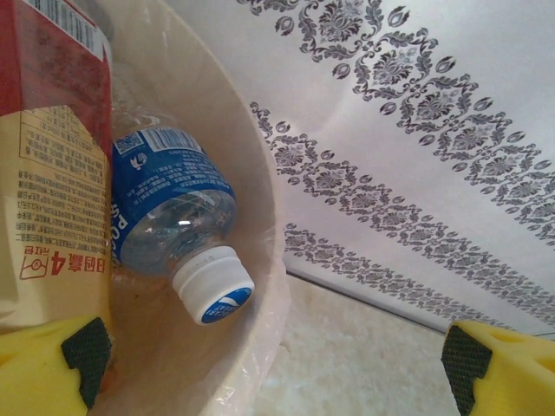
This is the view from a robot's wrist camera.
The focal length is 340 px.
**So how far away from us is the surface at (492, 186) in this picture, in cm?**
Close to 38.5 centimeters.

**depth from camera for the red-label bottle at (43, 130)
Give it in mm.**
Depth: 110 millimeters.

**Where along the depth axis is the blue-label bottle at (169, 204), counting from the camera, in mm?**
It's 139 millimeters away.

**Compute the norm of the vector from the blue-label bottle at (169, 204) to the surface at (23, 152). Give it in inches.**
About 2.0 inches, straight-line.

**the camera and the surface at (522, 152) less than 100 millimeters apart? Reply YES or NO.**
NO.

